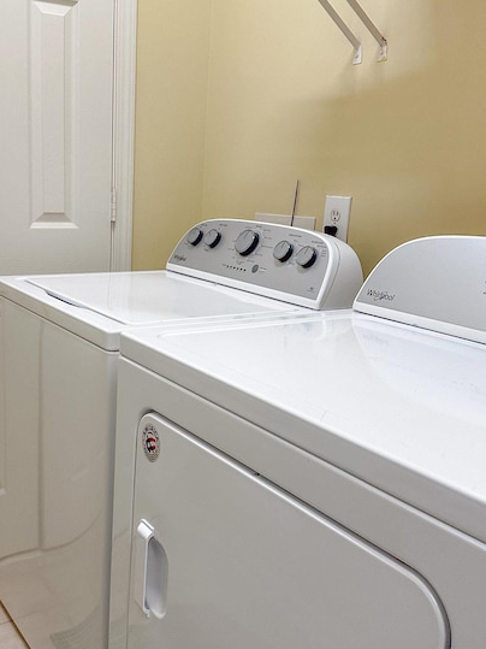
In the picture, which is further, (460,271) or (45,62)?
(45,62)

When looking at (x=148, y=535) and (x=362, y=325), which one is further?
(x=362, y=325)

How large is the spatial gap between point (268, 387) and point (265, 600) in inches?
9.8

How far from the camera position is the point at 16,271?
1.92 meters

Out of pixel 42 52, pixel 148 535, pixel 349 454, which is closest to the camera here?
pixel 349 454

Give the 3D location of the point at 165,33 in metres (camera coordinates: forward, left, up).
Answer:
(2.06, 0.23, 0.85)

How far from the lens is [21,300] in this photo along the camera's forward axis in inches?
60.5

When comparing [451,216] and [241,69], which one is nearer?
[451,216]

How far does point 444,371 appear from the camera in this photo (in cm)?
98

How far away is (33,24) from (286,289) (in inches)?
39.7

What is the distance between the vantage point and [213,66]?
215 cm

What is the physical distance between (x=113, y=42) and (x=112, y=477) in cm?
130

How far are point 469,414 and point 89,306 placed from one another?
80 centimetres

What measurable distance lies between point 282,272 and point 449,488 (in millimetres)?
1003

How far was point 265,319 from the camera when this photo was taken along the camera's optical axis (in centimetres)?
129

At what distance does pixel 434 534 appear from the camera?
621mm

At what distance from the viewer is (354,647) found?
0.71 meters

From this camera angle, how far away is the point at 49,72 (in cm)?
188

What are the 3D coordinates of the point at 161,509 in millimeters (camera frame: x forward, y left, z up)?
(1027, 120, -272)

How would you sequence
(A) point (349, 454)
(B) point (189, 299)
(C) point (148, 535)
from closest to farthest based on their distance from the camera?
(A) point (349, 454)
(C) point (148, 535)
(B) point (189, 299)

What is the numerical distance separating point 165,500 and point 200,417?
7.0 inches

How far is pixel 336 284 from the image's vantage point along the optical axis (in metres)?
1.48

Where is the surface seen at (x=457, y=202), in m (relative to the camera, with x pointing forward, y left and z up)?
(1.45, -0.43, 0.24)
